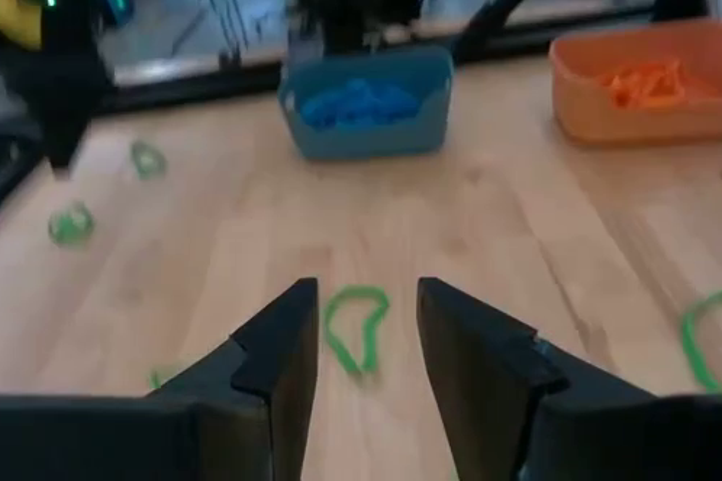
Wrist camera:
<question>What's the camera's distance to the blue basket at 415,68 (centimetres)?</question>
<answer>45.2 centimetres</answer>
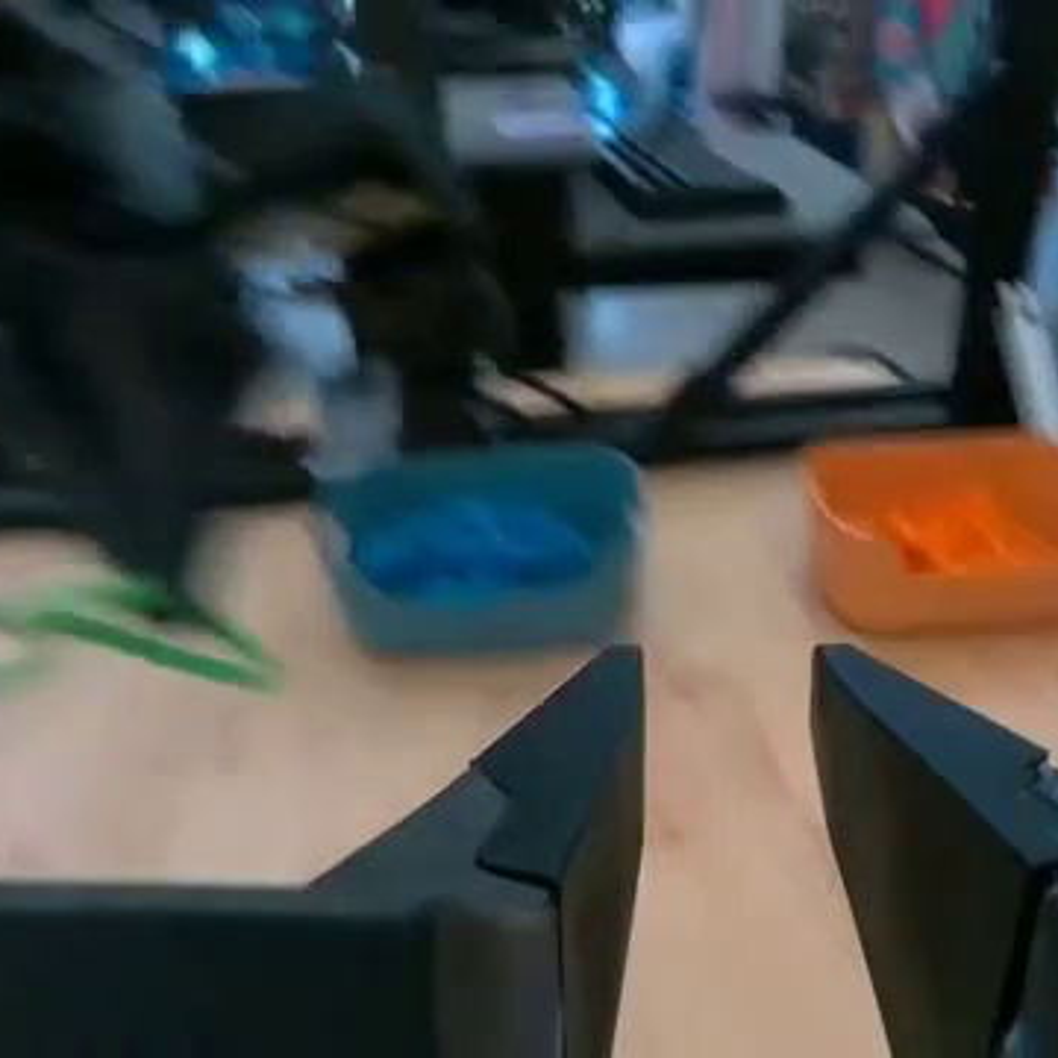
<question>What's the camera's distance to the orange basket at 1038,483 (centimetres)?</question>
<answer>50.6 centimetres</answer>
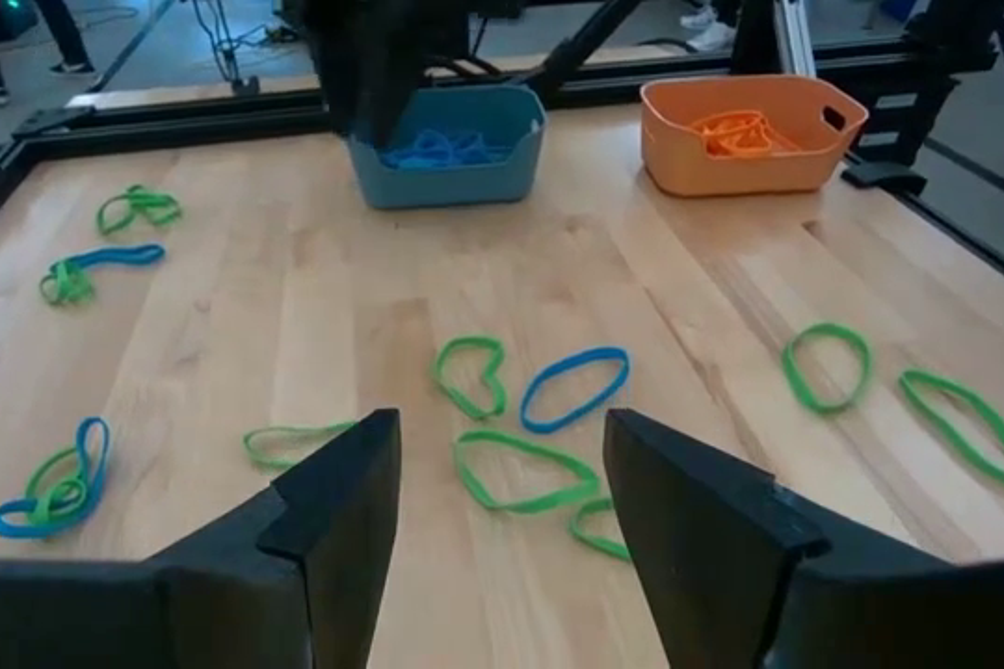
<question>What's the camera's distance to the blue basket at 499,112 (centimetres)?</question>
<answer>50.7 centimetres</answer>
